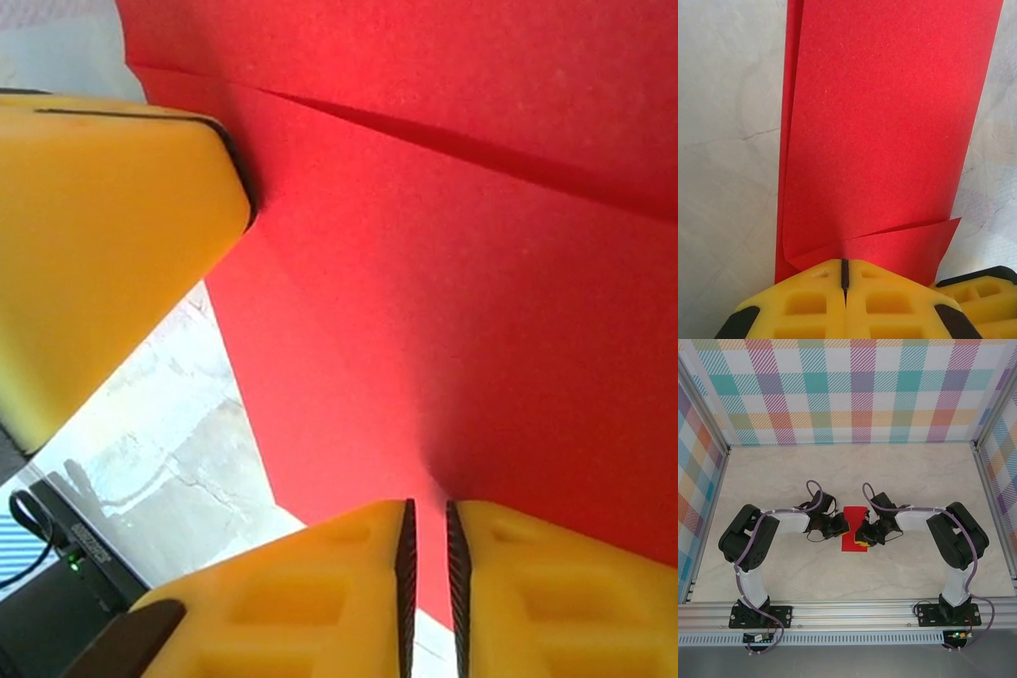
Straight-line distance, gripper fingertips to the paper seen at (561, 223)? 6 centimeters
